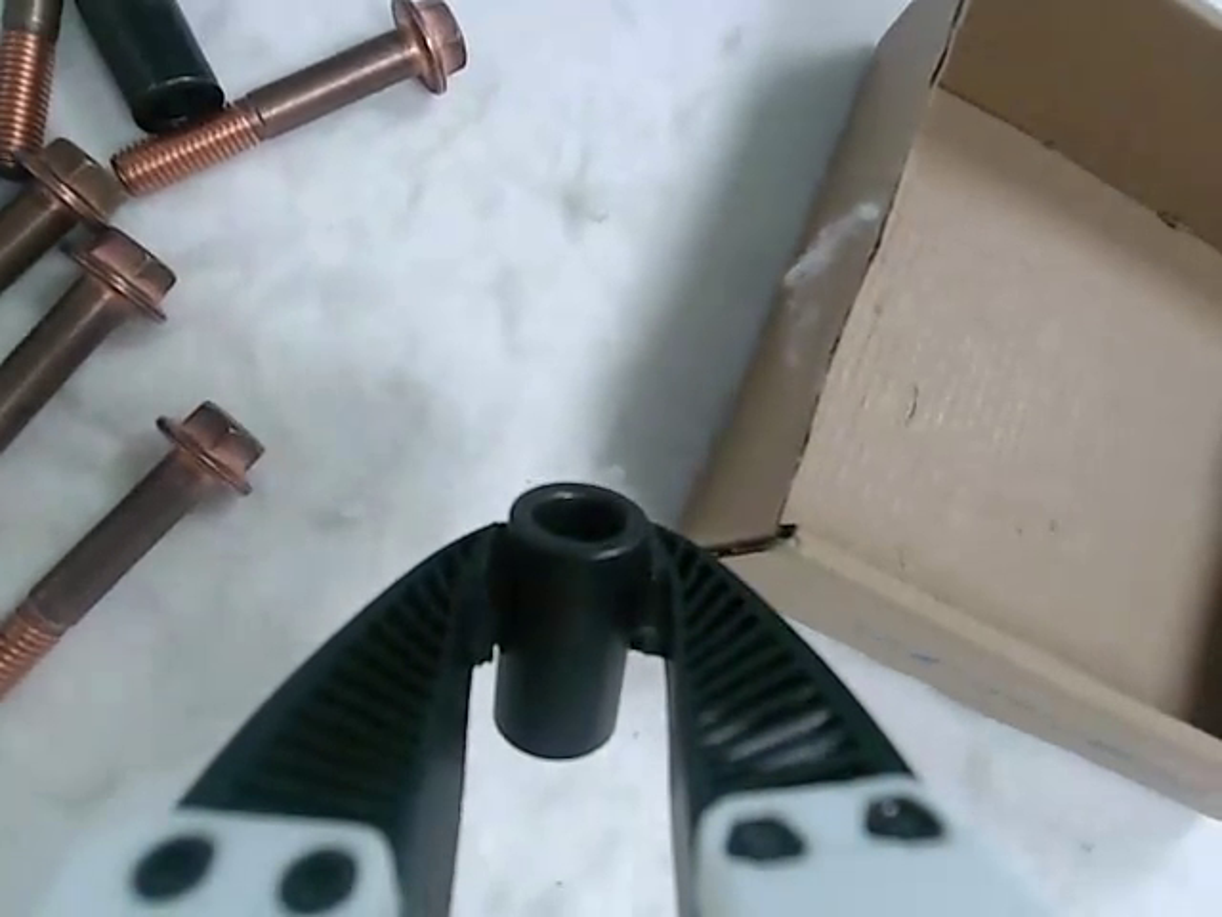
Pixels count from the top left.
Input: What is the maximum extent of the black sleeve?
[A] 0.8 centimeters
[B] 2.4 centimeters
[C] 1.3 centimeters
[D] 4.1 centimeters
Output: [D]
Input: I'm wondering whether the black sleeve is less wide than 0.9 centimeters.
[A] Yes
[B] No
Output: [B]
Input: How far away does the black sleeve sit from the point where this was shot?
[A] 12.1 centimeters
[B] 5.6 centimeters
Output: [A]
